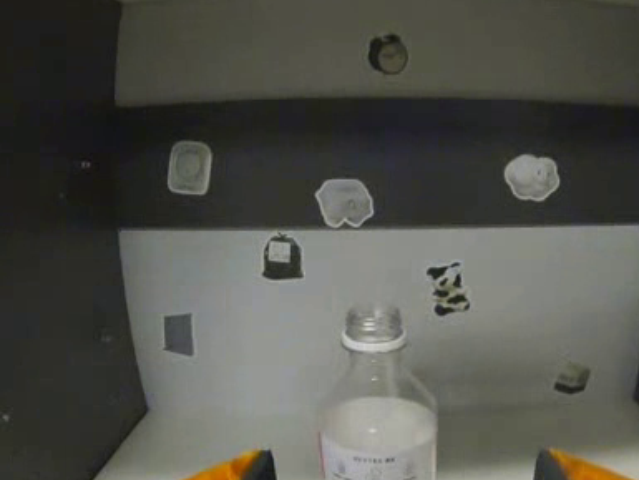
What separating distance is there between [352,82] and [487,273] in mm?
215

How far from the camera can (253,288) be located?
459mm

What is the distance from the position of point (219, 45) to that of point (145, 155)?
0.406ft

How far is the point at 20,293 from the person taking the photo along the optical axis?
30.9cm

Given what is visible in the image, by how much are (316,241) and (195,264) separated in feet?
0.36

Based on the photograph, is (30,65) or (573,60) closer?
(30,65)

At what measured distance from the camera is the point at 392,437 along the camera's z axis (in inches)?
8.68

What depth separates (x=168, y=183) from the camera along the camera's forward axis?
447 millimetres

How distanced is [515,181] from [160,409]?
1.371 ft

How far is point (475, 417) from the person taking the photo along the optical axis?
1.518ft

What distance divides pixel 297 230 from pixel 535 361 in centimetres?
25.5

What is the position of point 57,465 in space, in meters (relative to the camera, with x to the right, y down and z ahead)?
(-0.195, 0.180, 0.316)

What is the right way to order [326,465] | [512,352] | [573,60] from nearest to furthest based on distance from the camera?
[326,465]
[573,60]
[512,352]

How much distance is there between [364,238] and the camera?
0.44m

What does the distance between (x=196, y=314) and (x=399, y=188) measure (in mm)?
221

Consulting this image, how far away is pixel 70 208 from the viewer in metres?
0.38

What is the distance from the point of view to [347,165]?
0.43 metres

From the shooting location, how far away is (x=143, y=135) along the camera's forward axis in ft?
1.45

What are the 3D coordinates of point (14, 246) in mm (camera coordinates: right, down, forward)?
(-199, 6, 303)

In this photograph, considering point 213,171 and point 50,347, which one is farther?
point 213,171

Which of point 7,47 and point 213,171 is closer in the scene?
point 7,47

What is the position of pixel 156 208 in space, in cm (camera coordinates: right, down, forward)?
(-14.5, -3.0, 45.3)

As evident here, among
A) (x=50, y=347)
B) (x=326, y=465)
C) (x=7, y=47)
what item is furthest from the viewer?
(x=50, y=347)
